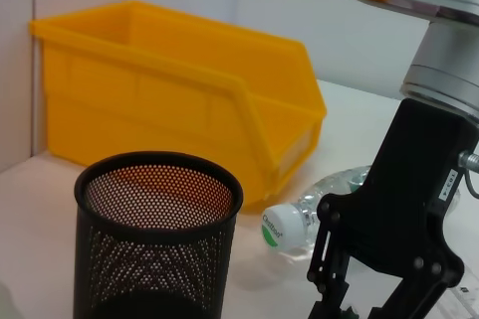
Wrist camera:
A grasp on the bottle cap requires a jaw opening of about 3.0cm.
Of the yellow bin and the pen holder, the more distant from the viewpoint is the yellow bin.
